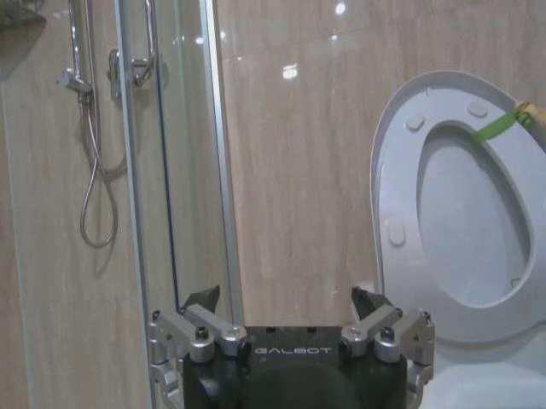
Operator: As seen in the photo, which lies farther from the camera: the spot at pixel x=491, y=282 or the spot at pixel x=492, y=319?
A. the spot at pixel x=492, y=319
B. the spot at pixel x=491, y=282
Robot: B.
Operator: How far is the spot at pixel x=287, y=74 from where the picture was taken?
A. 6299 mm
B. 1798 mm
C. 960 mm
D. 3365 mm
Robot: C.
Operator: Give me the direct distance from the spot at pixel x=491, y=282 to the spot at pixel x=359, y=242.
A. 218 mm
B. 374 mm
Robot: B.
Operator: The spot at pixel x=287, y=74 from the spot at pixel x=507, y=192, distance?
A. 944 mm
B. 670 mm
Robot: B.
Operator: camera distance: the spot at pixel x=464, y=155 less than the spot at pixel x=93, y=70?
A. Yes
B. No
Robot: A.
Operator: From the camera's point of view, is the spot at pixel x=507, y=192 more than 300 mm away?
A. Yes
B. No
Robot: A.
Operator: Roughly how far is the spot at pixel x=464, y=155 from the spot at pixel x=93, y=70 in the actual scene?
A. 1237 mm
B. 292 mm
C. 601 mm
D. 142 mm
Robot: A.
